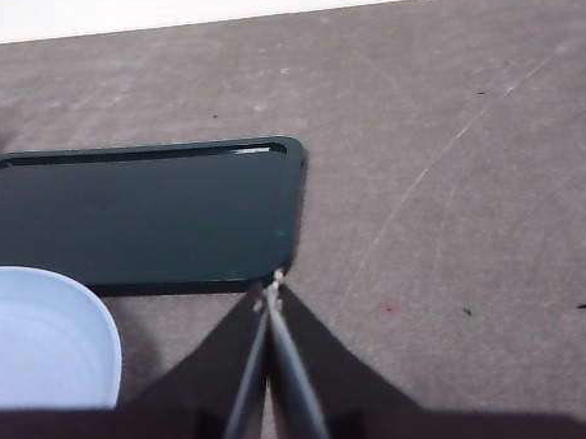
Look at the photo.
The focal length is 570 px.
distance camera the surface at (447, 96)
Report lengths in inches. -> Approximately 18.9 inches.
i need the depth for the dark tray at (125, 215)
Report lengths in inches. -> About 15.1 inches from the camera.
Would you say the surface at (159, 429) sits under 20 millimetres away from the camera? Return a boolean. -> false
